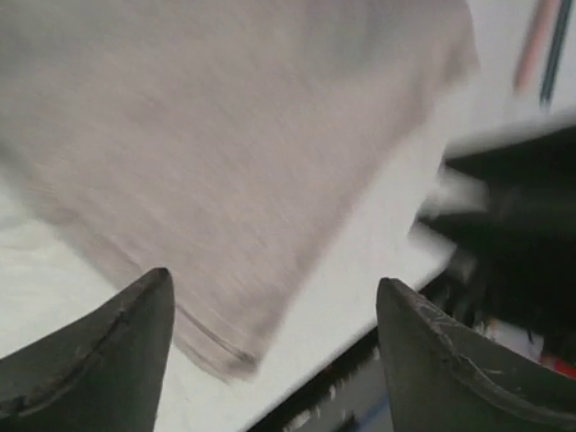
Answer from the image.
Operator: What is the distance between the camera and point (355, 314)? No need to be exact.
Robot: Point (355, 314) appears at a camera distance of 38 cm.
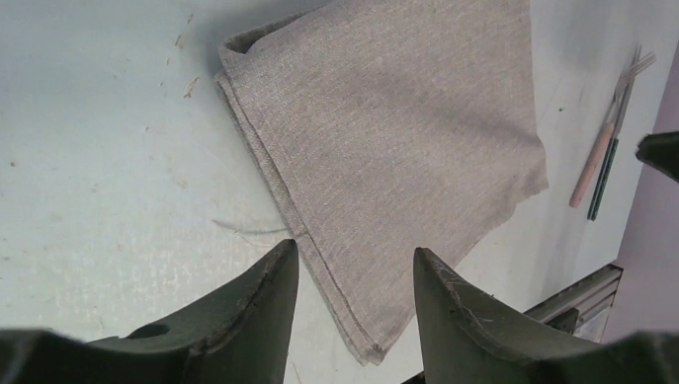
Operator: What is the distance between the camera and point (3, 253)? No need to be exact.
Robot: Point (3, 253) appears at a camera distance of 17 cm.
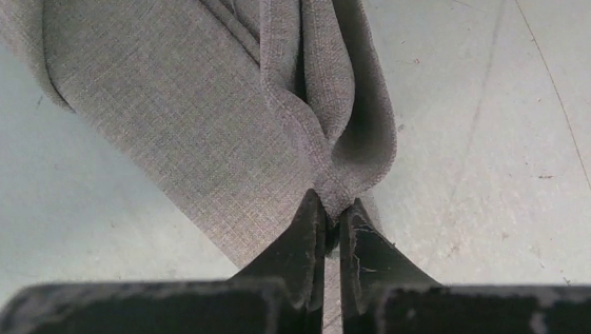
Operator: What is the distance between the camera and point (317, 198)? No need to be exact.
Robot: Point (317, 198) appears at a camera distance of 13 cm.
